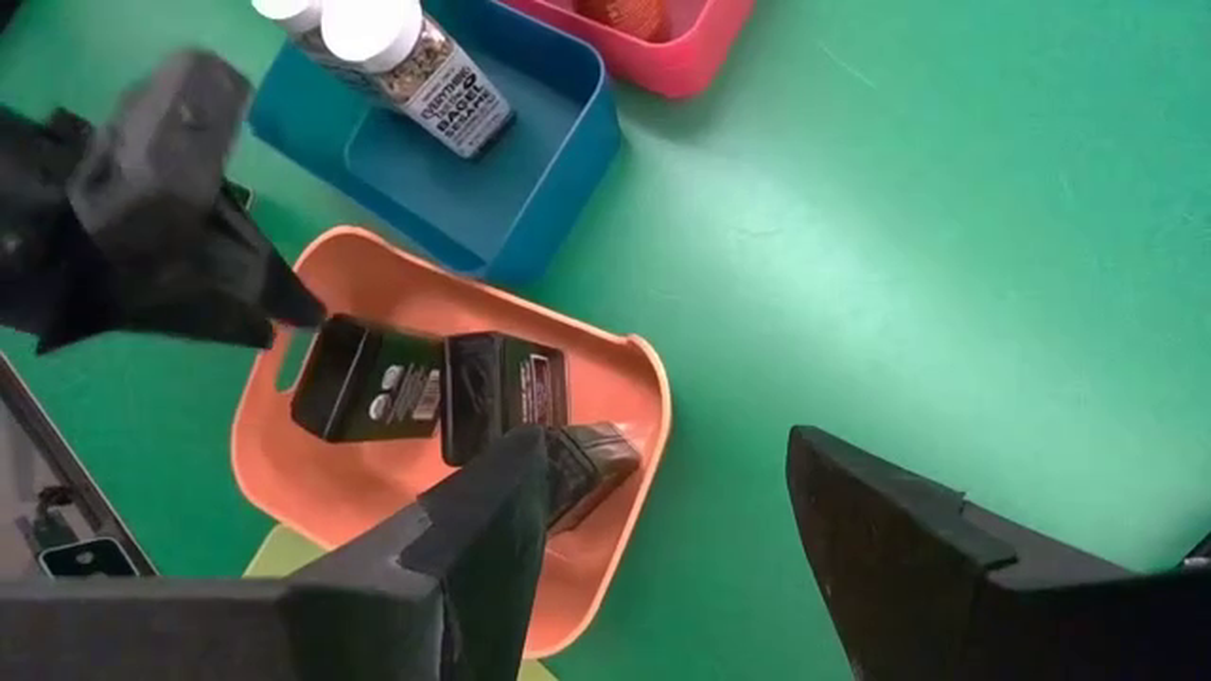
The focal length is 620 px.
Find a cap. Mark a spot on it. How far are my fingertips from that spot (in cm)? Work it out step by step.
Where the fingertips would meet: at (670, 448), depth: about 10.9 cm
Cap: at (371, 27), depth: about 27.3 cm
Forward = object depth - fingertip depth = 27.3 - 10.9 = 16.4 cm
Right of the fingertips: about -11.8 cm
Down from the fingertips: about -16.1 cm
Straight-line distance = sqrt(forward^2 + right^2 + down^2) = sqrt(16.4^2 + (-11.8)^2 + (-16.1)^2) = 25.8 cm
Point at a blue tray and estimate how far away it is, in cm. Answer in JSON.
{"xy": [485, 210], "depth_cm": 36.7}
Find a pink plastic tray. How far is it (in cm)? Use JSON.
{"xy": [330, 488], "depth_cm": 33.2}
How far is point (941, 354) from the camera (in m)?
0.29
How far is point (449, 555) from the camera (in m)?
0.06
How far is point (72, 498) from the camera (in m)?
0.44
